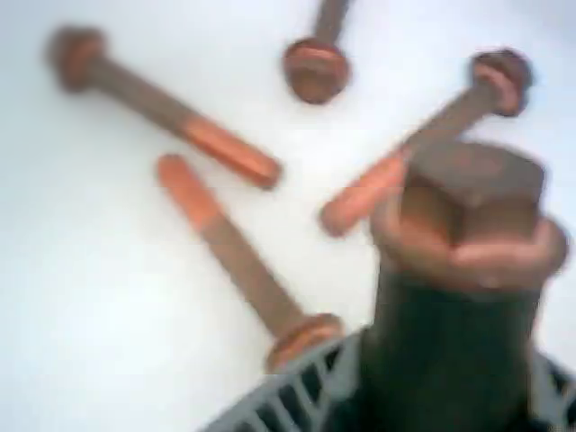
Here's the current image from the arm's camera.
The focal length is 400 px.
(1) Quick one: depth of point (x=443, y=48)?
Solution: About 18.4 centimetres.
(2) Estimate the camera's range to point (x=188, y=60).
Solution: About 19.1 centimetres.
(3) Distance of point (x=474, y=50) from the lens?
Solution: About 18.4 centimetres.
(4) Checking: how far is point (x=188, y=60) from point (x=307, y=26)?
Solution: About 5.8 centimetres.
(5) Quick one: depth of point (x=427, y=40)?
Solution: About 18.3 centimetres.
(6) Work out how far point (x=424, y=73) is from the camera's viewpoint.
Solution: About 18.9 centimetres.
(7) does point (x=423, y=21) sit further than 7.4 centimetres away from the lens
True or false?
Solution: True.
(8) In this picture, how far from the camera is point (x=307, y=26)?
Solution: About 18.3 centimetres.
